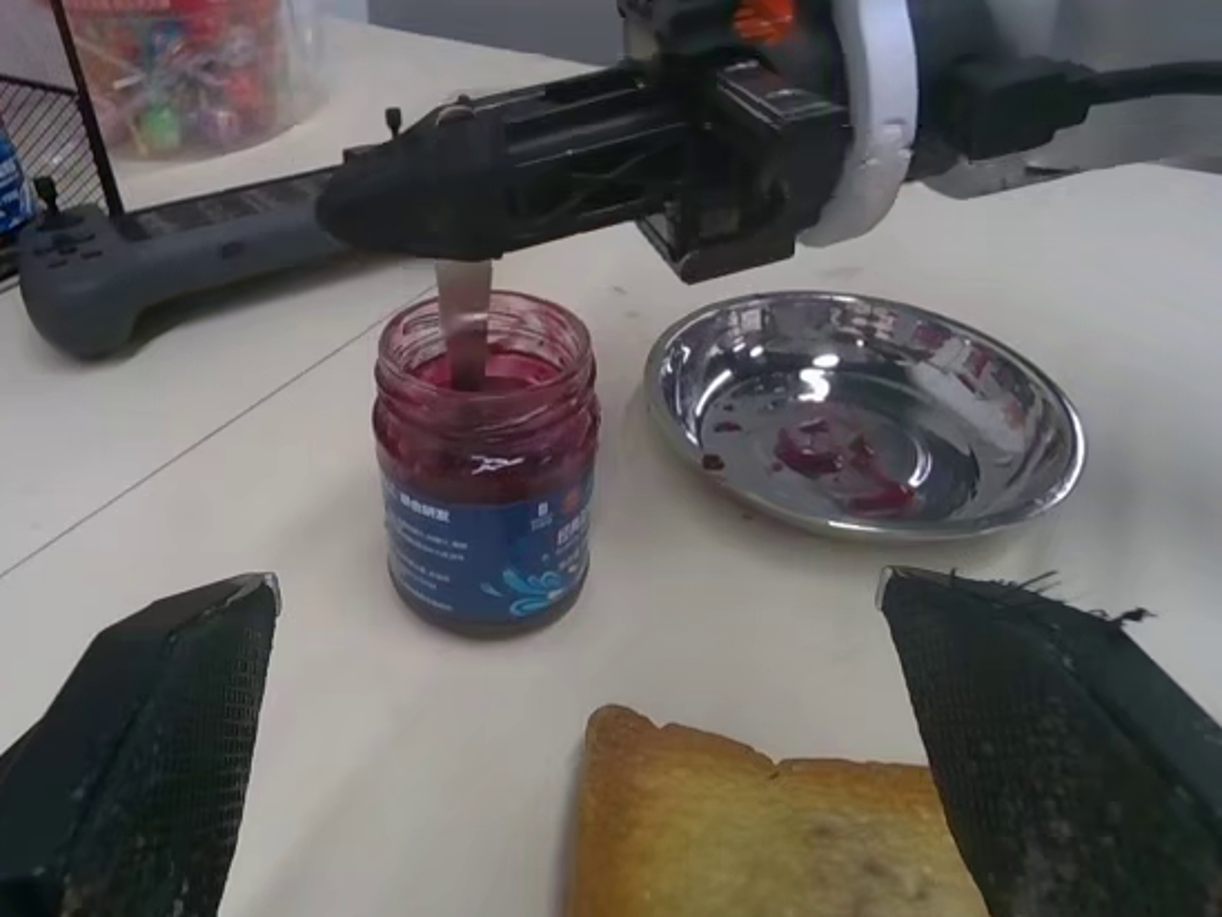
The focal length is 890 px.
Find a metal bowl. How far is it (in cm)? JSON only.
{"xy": [862, 417], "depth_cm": 32.1}
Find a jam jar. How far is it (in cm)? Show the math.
Location: (488, 470)
Edge pixels: (381, 462), (593, 462)
Size in the image = 593 − 381 = 212 px
True size ≈ 5.2 cm
Distance from the camera = focal length × true size ÷ size in the image = 890 × 5.2 ÷ 212 = 21.8 cm
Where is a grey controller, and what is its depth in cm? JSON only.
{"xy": [96, 270], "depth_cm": 34.6}
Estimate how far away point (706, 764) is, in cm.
19.3
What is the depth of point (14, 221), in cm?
42.5
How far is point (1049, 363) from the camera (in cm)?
35.6
